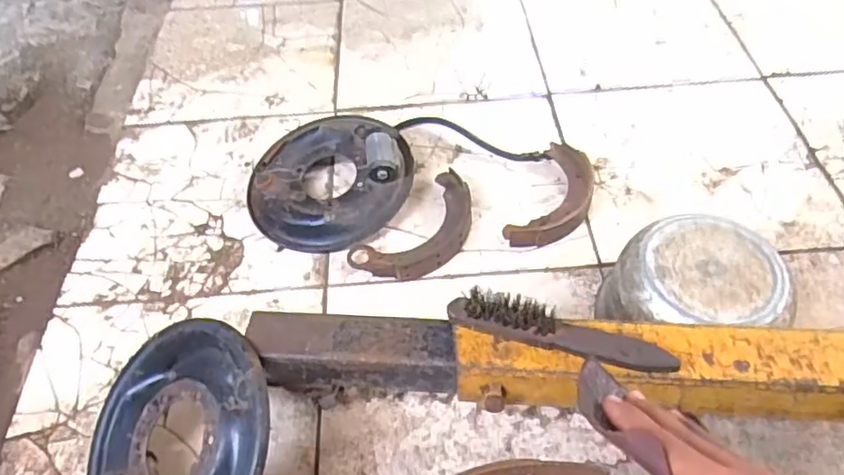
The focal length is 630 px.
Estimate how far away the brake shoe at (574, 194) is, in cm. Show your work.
Opposite edges: (575, 148), (520, 247)
Actual size across the view ≈ 18.0 cm
Apparent size = sqrt((575 - 520)^2 + (247 - 148)^2) = 113 px
Distance = focal length * actual size / apparent size = 630 * 18.0 / 113 = 100.4 cm
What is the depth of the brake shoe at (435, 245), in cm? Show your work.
Opposite edges: (357, 269), (463, 180)
Actual size across the view ≈ 21.3 cm
Apparent size = sqrt((463 - 357)^2 + (269 - 180)^2) = 138 px
Distance = focal length * actual size / apparent size = 630 * 21.3 / 138 = 97.2 cm
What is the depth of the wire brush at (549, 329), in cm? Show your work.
Opposite edges: (448, 304), (679, 361)
Actual size across the view ≈ 24.5 cm
Apparent size = sqrt((679 - 448)^2 + (361 - 304)^2) = 238 px
Distance = focal length * actual size / apparent size = 630 * 24.5 / 238 = 64.9 cm
